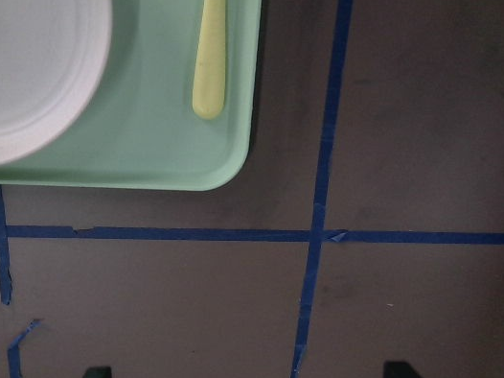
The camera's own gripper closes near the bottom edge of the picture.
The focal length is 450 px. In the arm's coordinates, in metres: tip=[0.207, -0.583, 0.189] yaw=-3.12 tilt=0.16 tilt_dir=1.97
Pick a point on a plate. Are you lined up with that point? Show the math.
Plate: pixel (28, 43)
Going straight down, the gripper lands at: (214, 227)
Error right in the picture ≈ -0.120 m
Error up in the picture ≈ 0.136 m
Picture right, in the arm's axes = (cos(yaw), sin(yaw)) = (cos(-3.12), sin(-3.12)) = (-1.000, -0.022)
Picture up, in the arm's axes = (-sin(yaw), cos(yaw)) = (0.022, -1.000)
Move = error right * picture right + error up * picture up = -0.120 * (-1.000, -0.022) + 0.136 * (0.022, -1.000) = (0.123, -0.133) m
New position = tip + move = (0.207, -0.583) + (0.123, -0.133) = (0.330, -0.716) m
Length of the move = sqrt(0.123^2 + (-0.133)^2) = 0.181 m
Lined up (within 0.02 m)? 0.181 >= 0.02, so no
